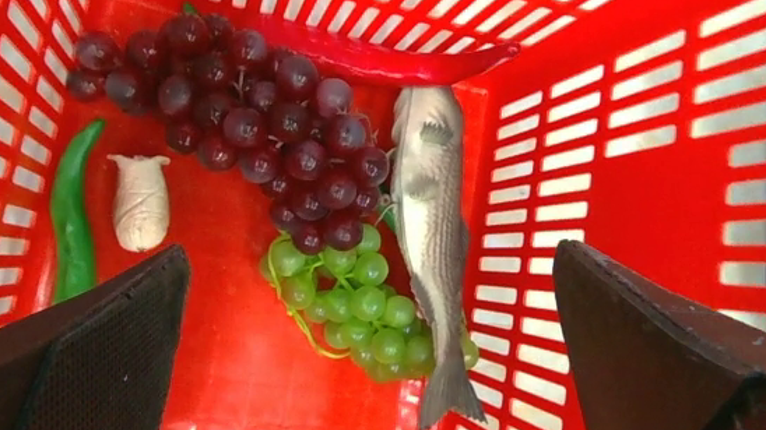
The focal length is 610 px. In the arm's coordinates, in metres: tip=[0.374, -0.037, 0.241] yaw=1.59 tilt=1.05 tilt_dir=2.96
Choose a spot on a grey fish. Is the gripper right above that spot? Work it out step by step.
Grey fish: at (428, 113)
Spot straight below the gripper: (255, 261)
Error right in the image ≈ 0.090 m
Error up in the image ≈ 0.084 m
Image right, in the arm's axes = (cos(yaw), sin(yaw)) = (cos(1.59), sin(1.59)) = (-0.019, 1.000)
Image up, in the arm's axes = (-sin(yaw), cos(yaw)) = (-1.000, -0.019)
Move = error right × image right + error up × image up = 0.090 × (-0.019, 1.000) + 0.084 × (-1.000, -0.019) = (-0.086, 0.088) m
New position = tip + move = (0.374, -0.037) + (-0.086, 0.088) = (0.288, 0.051) m
Length of the move = √((-0.086)² + 0.088²) = 0.123 m
Lined up (within 0.02 m)? 0.123 ≥ 0.02, so no
